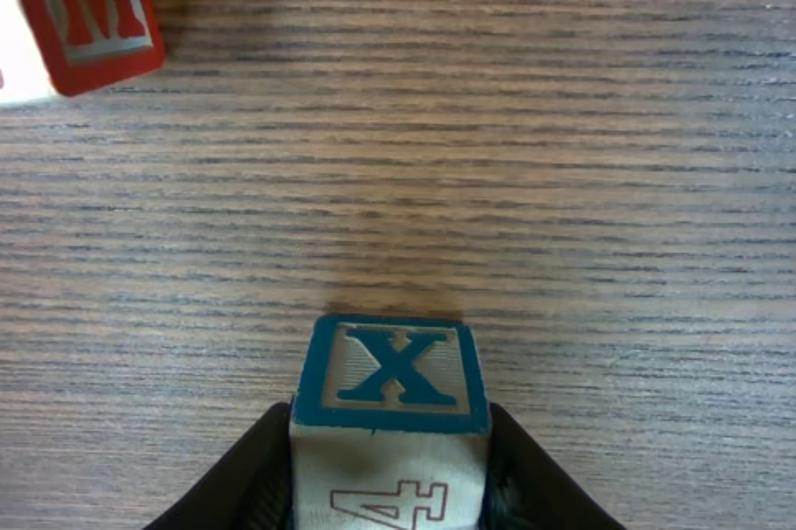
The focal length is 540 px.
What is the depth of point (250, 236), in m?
0.098
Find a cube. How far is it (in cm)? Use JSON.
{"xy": [390, 423], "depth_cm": 7.8}
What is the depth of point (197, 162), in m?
0.092
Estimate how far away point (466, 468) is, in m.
0.079
